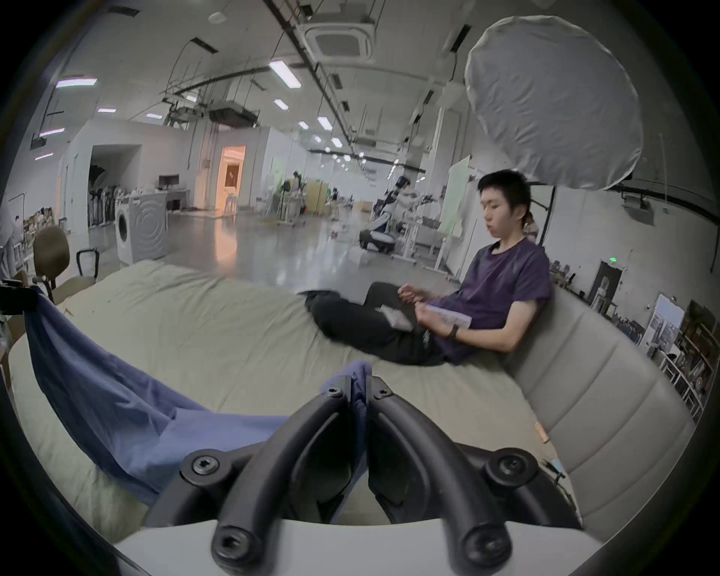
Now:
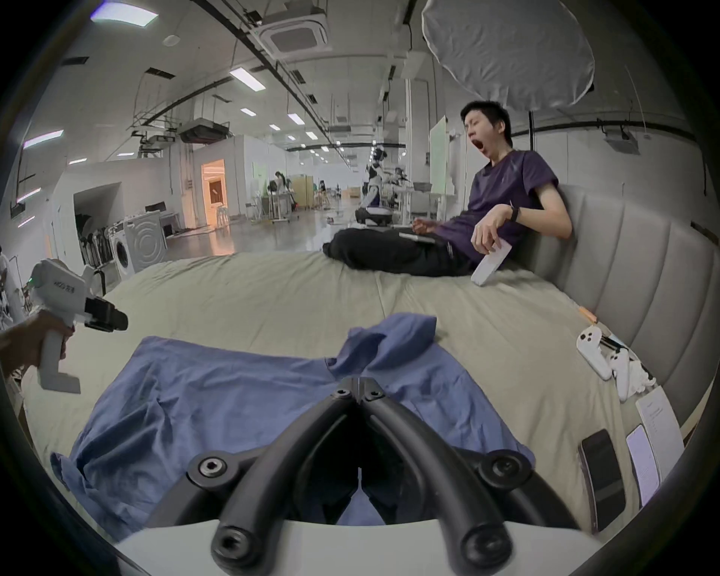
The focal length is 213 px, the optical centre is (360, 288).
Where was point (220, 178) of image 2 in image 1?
[239, 163]
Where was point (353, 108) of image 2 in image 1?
[383, 123]
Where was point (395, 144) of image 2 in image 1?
[416, 169]
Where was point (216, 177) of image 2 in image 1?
[235, 162]
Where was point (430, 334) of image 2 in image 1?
hidden
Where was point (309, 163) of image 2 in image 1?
[329, 168]
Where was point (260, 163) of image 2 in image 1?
[280, 159]
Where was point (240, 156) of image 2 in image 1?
[262, 148]
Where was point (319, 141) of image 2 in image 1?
[343, 149]
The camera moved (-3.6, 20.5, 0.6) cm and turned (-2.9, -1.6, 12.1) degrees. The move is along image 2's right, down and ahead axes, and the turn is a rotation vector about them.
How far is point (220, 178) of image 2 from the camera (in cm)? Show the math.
Match in image 1: (239, 163)
Lens distortion: too large to triangulate
Depth ≈ 548.9 cm
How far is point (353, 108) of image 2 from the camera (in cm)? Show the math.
Match in image 1: (383, 123)
Lens distortion: too large to triangulate
Depth ≈ 547.7 cm
